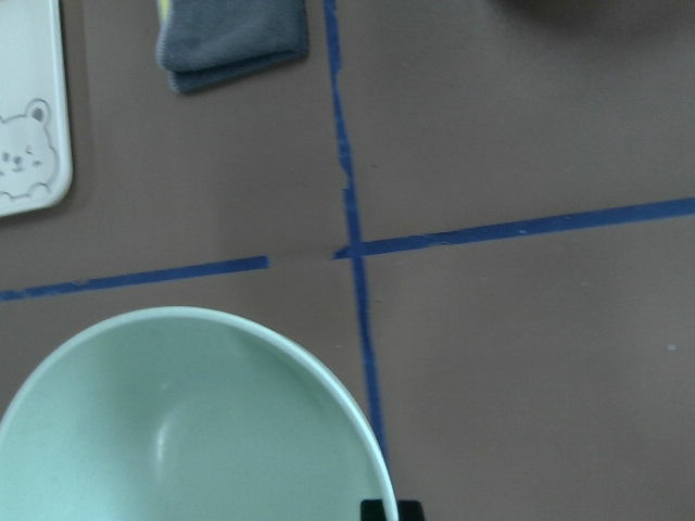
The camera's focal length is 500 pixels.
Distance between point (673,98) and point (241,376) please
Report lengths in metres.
roughly 0.289 metres

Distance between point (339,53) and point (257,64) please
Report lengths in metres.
roughly 0.066 metres

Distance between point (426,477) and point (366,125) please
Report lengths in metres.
roughly 0.247 metres

